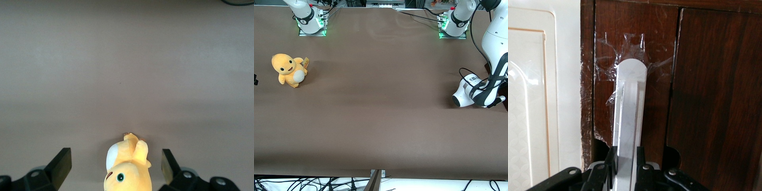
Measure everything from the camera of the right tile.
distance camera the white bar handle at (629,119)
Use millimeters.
~133 millimeters
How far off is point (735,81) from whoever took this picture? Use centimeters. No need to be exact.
~16 centimeters
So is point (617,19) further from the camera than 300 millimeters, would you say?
No
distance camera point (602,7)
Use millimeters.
~144 millimeters
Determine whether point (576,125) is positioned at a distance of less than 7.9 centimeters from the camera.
No
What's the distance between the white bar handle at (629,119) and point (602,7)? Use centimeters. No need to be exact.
~11 centimeters
